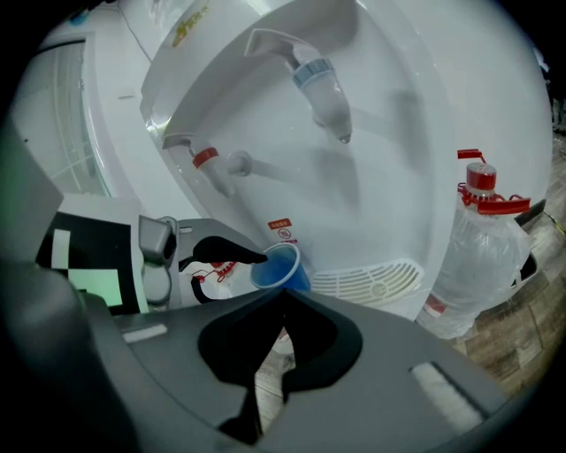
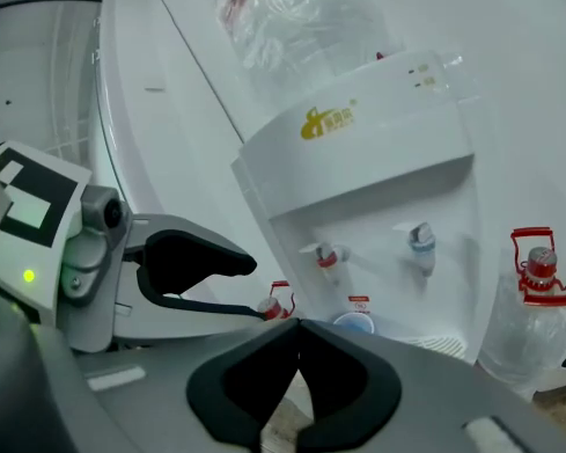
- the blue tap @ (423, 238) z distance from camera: 13.1 centimeters.
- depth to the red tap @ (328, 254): 19.8 centimeters.
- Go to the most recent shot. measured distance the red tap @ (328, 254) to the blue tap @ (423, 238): 10.3 centimeters.
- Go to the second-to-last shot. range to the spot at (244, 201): 17.4 centimeters.
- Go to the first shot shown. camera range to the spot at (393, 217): 12.4 centimeters.
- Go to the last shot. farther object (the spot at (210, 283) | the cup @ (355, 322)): The spot at (210, 283).
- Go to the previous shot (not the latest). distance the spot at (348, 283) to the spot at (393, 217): 10.8 centimeters.
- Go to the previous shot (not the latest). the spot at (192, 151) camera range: 9.4 centimeters.
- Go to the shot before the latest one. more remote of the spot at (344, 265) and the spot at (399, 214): The spot at (344, 265).
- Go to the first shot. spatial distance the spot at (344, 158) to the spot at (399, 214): 8.7 centimeters.
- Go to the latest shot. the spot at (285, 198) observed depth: 20.9 centimeters.
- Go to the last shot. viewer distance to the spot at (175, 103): 60.2 centimeters.
